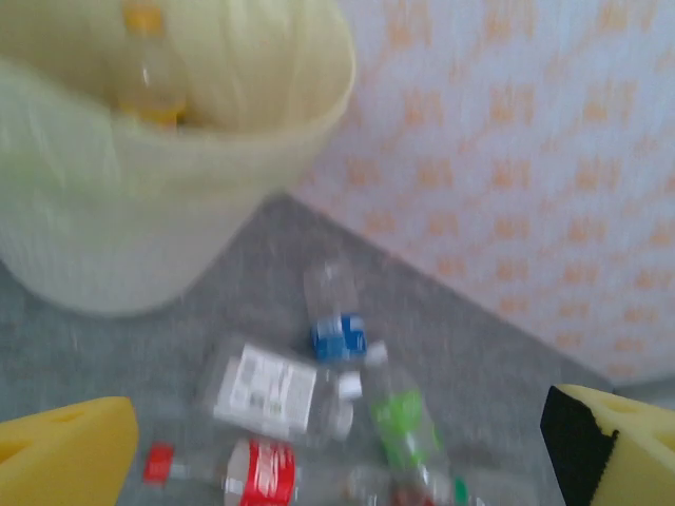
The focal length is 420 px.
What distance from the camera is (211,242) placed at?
33.3 centimetres

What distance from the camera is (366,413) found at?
1.684 ft

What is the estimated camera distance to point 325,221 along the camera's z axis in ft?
2.050

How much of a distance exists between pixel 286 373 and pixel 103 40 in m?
0.361

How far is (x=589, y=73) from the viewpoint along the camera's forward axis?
0.403m

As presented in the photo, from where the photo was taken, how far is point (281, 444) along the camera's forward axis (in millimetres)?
399

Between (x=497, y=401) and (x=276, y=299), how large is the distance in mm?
383

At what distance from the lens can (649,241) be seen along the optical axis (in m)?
0.541

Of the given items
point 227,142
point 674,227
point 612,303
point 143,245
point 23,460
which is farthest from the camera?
point 612,303

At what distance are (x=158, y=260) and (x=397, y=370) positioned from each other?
31.4 cm

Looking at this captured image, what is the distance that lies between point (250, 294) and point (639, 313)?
0.605 m

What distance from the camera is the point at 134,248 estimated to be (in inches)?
11.15

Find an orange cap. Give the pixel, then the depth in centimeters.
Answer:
(143, 18), 36.8 centimeters

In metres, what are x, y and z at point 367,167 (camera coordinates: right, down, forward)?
(0.047, -0.116, 0.555)

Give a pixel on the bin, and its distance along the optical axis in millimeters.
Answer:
(126, 232), 259 millimeters

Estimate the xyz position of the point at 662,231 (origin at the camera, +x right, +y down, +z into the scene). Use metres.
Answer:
(0.421, -0.029, 0.523)

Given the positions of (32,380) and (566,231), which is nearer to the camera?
(32,380)

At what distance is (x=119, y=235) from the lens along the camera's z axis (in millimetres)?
262

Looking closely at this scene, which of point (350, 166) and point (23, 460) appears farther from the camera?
point (350, 166)
